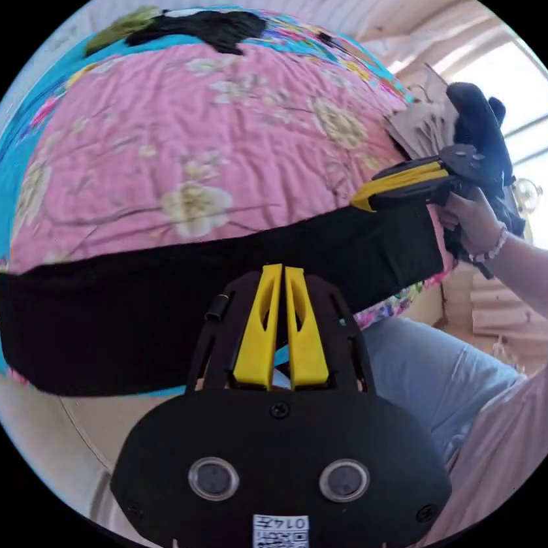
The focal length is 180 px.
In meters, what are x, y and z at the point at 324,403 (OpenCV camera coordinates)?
(0.015, 0.041, 0.049)

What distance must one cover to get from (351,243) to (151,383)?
46.2cm

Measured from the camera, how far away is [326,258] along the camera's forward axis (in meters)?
0.342

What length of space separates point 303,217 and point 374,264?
200mm

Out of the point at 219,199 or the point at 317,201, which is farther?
the point at 317,201

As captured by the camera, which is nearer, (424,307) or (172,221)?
(172,221)

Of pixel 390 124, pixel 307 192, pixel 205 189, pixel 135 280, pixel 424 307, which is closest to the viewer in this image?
pixel 135 280

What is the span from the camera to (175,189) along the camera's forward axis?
0.274m

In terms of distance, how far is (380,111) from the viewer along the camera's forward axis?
520 mm

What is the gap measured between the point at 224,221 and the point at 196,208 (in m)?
0.054

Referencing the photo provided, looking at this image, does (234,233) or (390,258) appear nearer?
(234,233)

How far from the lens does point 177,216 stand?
275 millimetres

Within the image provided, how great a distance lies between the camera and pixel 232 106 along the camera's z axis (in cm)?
33.0

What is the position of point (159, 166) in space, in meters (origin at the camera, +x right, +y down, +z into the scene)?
(-0.212, -0.190, 0.264)

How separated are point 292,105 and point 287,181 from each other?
0.298m

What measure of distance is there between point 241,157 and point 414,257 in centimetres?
53.8

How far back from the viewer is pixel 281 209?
0.337 m

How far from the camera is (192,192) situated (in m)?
0.283

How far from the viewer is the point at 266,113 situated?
0.361m

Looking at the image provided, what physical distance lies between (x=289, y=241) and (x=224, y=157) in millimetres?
209

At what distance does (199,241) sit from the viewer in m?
0.286

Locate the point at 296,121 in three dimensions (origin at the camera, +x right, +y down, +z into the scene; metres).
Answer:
(0.054, -0.410, 0.391)

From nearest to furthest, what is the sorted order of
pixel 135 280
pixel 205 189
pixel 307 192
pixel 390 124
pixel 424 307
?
1. pixel 135 280
2. pixel 205 189
3. pixel 307 192
4. pixel 390 124
5. pixel 424 307
